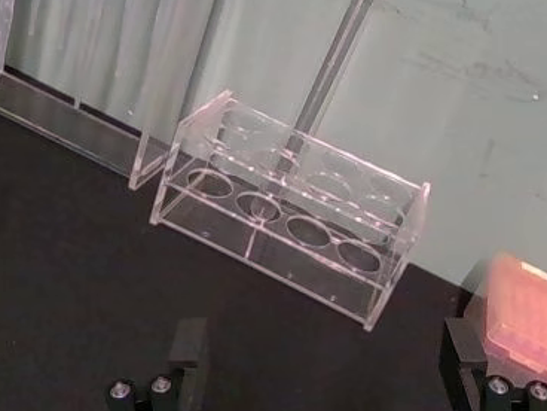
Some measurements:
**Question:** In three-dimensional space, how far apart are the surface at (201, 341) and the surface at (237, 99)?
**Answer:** About 11.5 in

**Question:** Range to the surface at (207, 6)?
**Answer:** About 15.9 in

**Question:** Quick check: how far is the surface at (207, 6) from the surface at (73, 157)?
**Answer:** About 5.5 in

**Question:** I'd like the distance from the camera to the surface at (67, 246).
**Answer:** About 13.3 in

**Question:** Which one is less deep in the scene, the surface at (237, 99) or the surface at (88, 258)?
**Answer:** The surface at (88, 258)

